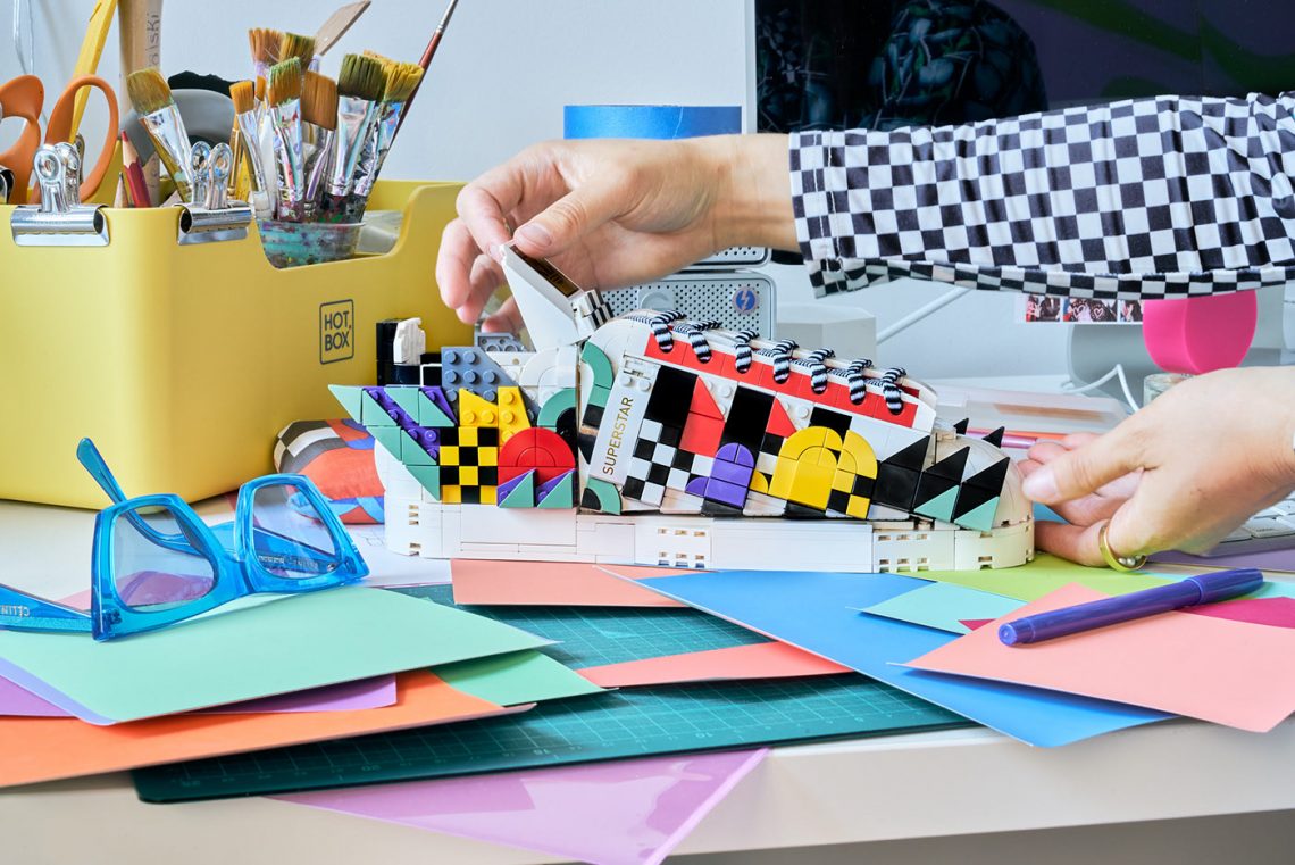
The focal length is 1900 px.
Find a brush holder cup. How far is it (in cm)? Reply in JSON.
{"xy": [307, 241], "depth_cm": 101.2}
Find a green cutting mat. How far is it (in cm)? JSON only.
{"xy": [575, 716], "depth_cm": 67.5}
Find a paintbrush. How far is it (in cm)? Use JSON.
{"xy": [353, 122], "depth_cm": 99.0}
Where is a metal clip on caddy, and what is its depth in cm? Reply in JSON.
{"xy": [212, 200], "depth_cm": 90.6}
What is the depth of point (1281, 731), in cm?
67.2
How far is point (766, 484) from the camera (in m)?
0.811
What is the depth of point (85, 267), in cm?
87.9
